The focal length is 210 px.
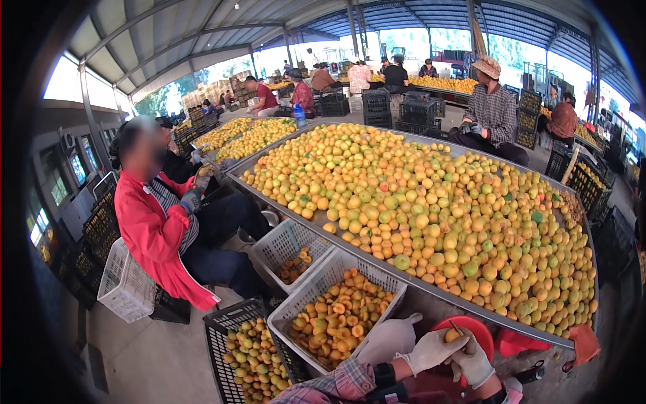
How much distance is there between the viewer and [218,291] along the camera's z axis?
101.5 cm

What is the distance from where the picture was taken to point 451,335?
1.001ft

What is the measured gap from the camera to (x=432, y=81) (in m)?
3.170

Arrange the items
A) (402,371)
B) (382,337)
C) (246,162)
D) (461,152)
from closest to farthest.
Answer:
(402,371) → (382,337) → (461,152) → (246,162)

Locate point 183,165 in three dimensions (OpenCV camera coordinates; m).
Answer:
(-1.298, -0.321, 1.337)

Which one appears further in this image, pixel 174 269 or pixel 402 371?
pixel 174 269

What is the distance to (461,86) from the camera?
2.776 meters

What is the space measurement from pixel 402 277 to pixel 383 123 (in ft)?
7.646

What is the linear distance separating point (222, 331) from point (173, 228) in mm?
548

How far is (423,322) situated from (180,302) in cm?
139.7

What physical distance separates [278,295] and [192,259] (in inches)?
19.24

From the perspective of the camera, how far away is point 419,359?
29.0cm

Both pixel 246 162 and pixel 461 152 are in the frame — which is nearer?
pixel 461 152

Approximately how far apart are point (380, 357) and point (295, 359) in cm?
50.1

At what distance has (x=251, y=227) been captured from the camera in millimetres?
1102

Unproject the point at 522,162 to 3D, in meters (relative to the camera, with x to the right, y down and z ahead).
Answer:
(1.259, -0.283, 0.977)

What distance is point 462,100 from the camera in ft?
10.563

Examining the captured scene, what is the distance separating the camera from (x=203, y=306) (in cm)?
66.7

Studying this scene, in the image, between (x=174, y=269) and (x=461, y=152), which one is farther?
(x=461, y=152)

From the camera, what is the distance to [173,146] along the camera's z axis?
213.3 centimetres

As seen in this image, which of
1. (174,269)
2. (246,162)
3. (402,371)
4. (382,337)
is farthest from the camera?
(246,162)

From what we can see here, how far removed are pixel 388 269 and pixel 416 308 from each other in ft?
1.585

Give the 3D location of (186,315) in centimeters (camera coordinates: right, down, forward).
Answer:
(-96.2, 70.2, 88.4)
